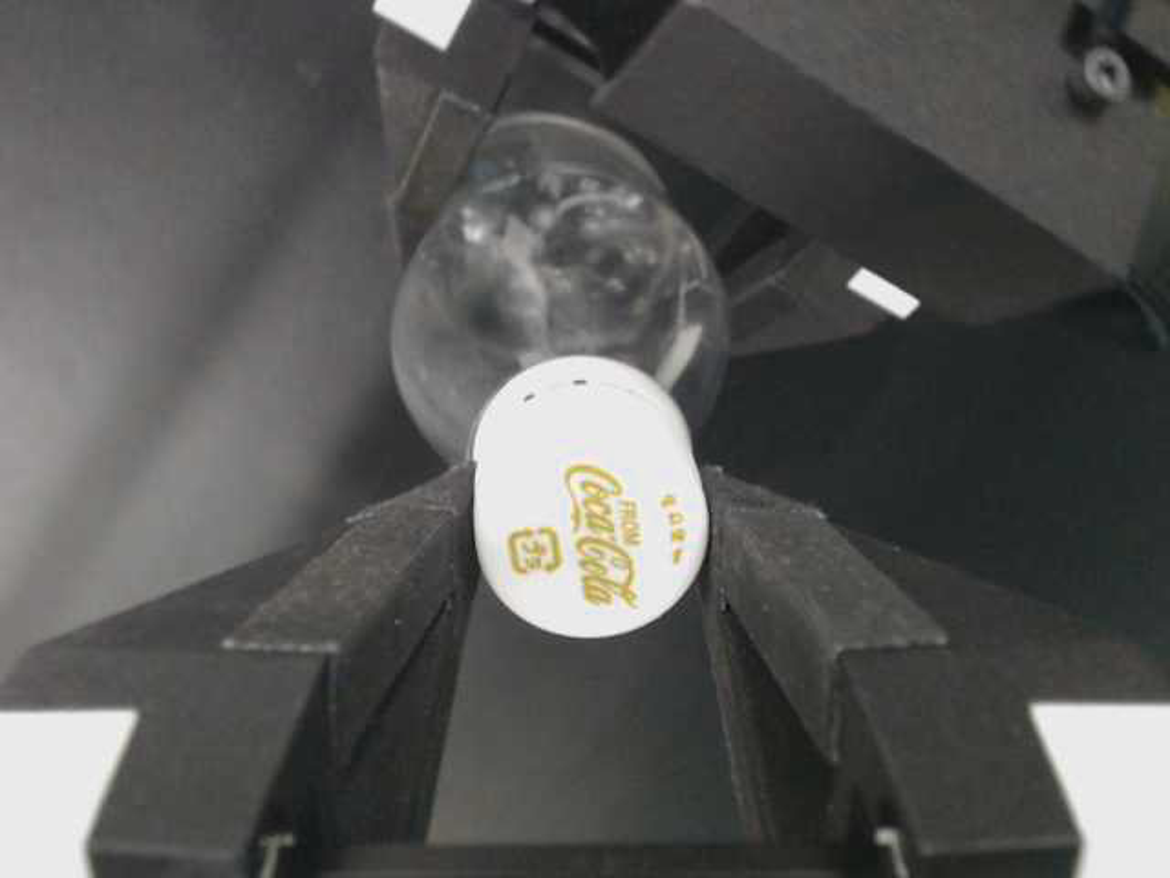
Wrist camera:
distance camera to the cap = 0.142 meters.
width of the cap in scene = 0.027 meters.
